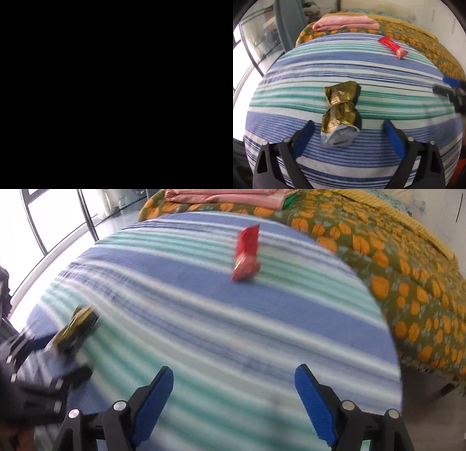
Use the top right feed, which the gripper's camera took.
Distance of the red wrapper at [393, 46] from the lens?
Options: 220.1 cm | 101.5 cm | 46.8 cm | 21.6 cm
21.6 cm
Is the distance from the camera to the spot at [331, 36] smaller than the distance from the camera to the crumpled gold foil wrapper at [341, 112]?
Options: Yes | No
No
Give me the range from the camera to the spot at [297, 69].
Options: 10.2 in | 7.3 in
7.3 in
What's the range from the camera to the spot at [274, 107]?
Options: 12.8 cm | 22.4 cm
12.8 cm
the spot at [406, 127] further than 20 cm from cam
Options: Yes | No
No
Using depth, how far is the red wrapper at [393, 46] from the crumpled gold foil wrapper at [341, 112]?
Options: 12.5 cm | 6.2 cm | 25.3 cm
25.3 cm
